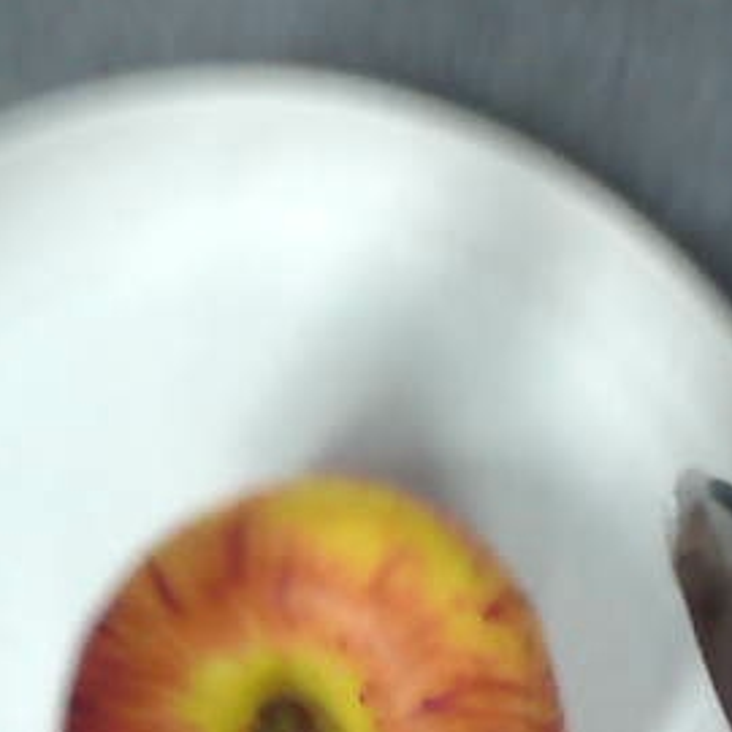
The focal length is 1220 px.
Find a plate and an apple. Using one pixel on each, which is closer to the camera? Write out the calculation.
Plate: at (158, 294), depth ≈ 22.2 cm
Apple: at (326, 660), depth ≈ 14.5 cm
Comparison: 14.5 < 22.2
Closer to the camera: apple
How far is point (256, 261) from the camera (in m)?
0.220
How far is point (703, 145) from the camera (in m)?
0.221
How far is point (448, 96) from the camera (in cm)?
22.9
